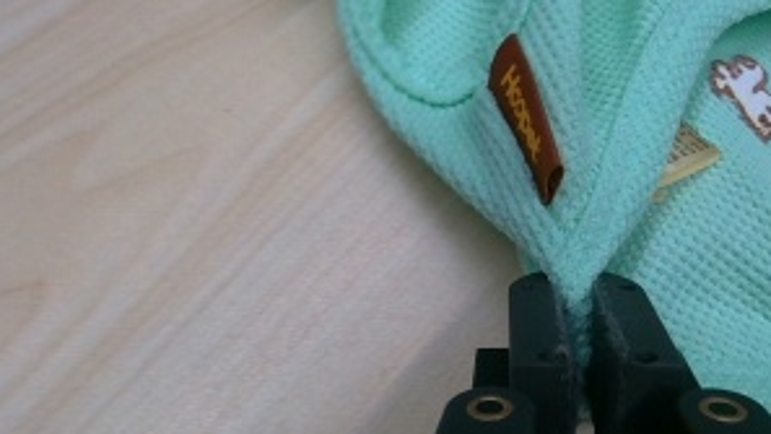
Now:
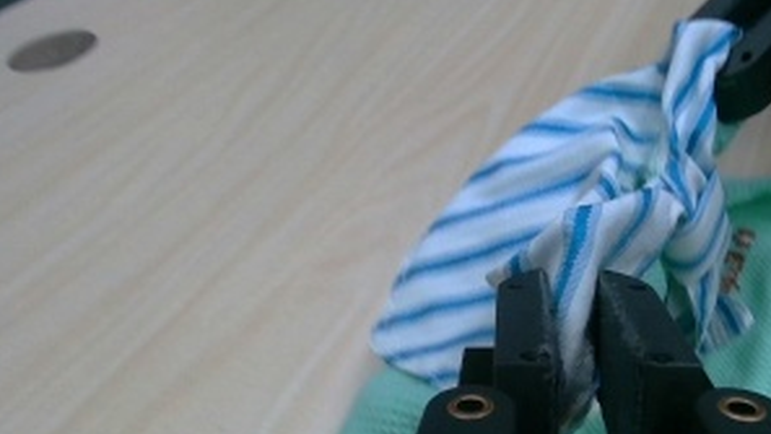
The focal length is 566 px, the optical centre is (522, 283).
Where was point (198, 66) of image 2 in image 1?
out of view
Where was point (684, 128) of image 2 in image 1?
out of view
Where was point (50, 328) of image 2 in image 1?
out of view
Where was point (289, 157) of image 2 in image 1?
out of view
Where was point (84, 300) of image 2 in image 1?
out of view
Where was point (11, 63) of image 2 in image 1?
out of view
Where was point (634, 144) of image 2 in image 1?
out of view
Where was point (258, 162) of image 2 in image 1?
out of view
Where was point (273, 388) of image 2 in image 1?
[304, 77]
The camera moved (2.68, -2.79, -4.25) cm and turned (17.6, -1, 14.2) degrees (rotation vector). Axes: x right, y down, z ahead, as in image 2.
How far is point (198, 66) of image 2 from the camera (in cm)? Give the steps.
Same point in image 1: out of view, so can't triangulate
Depth by eye ≈ 32.2 cm
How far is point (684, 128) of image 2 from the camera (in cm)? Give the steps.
Same point in image 1: out of view, so can't triangulate
Depth by eye ≈ 14.6 cm
